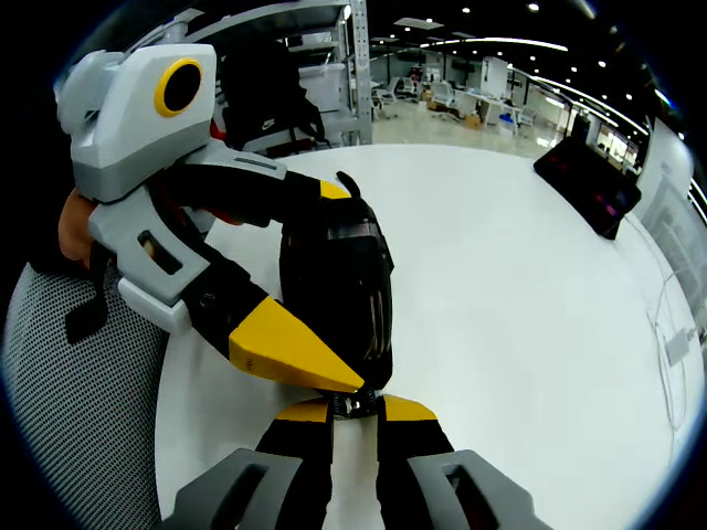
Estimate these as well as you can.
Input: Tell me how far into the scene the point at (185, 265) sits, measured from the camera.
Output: 6.6 centimeters.
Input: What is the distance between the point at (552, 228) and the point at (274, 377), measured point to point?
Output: 34.7 centimeters.
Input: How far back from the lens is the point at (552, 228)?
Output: 22.7 centimeters.
